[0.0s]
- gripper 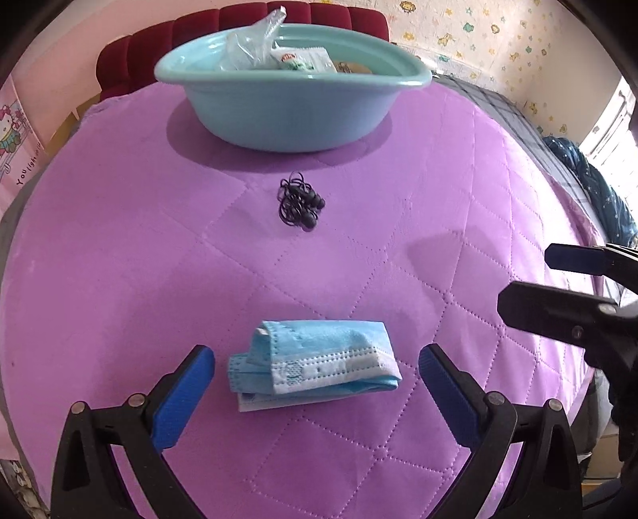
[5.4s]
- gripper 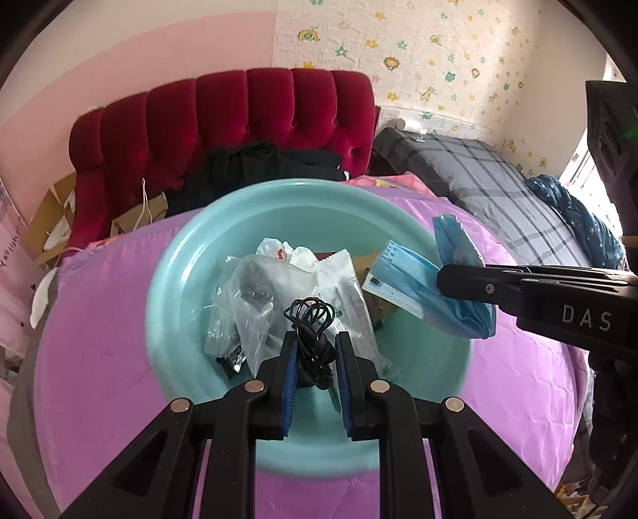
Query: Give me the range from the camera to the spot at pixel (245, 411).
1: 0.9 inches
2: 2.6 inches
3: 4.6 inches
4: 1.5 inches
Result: 2
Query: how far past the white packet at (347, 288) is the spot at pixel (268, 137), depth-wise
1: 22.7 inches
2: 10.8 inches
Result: 1
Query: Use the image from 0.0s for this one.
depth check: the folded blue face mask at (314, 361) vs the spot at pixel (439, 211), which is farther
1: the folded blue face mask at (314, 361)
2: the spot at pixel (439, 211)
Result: 2
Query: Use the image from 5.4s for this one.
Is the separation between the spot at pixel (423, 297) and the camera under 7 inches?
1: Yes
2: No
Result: 1
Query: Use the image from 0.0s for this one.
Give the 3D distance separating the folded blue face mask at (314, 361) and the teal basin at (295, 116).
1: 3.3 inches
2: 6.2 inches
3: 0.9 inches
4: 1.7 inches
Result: 2
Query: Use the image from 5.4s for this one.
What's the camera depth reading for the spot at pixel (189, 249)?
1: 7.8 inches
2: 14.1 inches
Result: 1
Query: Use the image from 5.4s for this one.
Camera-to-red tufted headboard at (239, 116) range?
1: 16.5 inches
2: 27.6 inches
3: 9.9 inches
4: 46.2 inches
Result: 2
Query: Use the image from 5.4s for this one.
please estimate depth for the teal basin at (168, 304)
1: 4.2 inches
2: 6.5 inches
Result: 2
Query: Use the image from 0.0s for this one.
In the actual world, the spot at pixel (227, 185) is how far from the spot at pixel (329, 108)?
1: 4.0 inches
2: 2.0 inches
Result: 1
